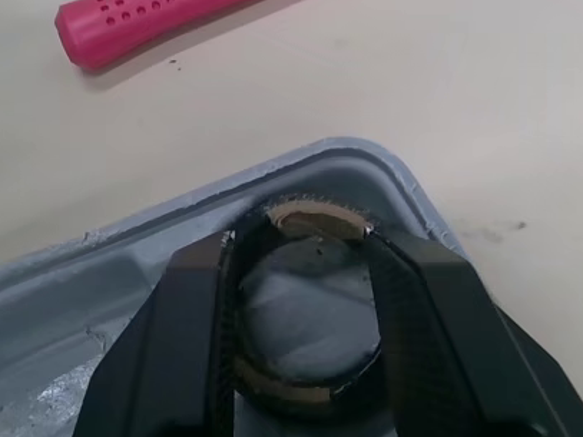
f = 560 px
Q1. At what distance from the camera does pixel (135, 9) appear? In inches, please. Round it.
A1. Around 7 in

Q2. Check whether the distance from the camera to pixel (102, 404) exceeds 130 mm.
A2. No

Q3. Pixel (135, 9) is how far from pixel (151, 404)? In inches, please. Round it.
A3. Around 6 in

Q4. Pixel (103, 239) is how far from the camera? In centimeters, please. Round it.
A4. Around 12 cm

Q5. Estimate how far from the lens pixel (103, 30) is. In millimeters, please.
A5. Around 167 mm

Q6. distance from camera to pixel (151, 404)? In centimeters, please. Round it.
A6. Around 6 cm

